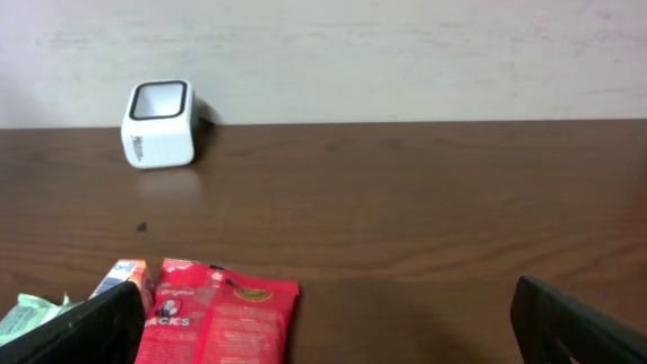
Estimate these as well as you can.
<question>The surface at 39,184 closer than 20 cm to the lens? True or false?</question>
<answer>False.</answer>
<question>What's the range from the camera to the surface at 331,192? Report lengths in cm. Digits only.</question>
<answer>43.4</answer>
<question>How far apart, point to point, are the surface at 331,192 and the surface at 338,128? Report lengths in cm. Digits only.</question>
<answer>18.8</answer>
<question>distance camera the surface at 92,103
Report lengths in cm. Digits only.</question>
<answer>60.6</answer>
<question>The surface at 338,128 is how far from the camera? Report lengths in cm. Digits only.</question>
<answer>59.3</answer>
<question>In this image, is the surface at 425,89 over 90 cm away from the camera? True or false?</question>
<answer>False.</answer>
